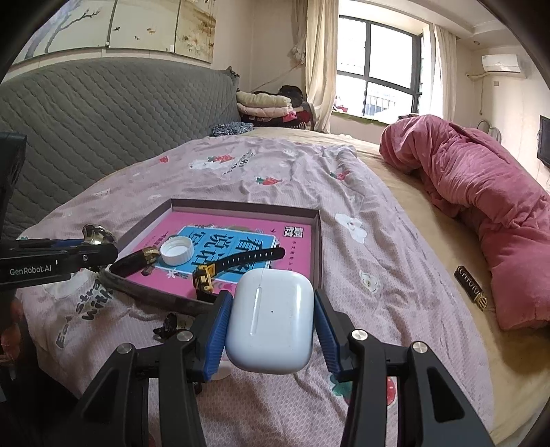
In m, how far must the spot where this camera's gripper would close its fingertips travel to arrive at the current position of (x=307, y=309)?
0.033

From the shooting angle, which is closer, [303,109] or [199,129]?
[199,129]

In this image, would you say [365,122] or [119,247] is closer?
[119,247]

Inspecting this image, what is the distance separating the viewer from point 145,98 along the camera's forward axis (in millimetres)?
698

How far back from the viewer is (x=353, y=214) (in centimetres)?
43.7

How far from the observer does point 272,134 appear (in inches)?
51.03

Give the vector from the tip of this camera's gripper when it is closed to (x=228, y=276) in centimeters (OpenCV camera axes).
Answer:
(-5.8, 0.9, 13.3)

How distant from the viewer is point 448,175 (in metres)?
0.444

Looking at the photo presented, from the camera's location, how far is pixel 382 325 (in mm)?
207

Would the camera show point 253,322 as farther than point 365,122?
No

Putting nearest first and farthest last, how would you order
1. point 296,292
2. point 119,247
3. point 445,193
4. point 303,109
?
point 296,292 → point 119,247 → point 445,193 → point 303,109

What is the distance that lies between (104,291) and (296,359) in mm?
279

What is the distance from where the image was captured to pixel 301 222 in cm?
37.1

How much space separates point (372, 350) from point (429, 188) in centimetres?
81.5

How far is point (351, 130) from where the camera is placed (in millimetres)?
2420

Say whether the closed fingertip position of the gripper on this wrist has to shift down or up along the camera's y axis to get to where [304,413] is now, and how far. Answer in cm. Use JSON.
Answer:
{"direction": "down", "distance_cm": 11.1}

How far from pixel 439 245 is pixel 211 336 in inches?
19.21

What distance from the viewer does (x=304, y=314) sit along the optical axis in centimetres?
9.8

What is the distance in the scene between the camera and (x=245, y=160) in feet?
2.242

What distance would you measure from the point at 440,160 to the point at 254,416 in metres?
0.802

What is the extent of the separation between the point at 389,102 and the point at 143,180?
12.074 ft

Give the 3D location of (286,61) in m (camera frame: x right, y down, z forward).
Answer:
(0.176, -2.344, 2.009)

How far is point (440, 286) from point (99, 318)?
486 mm

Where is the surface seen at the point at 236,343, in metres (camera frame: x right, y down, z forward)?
(-0.017, 0.047, 0.087)

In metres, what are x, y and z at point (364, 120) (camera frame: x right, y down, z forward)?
(1.225, -1.620, 2.312)

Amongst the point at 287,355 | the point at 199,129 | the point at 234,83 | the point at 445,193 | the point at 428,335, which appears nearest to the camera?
the point at 287,355

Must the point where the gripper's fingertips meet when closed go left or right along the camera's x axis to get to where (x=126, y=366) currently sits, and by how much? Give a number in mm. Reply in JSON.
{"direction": "left", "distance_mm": 54}
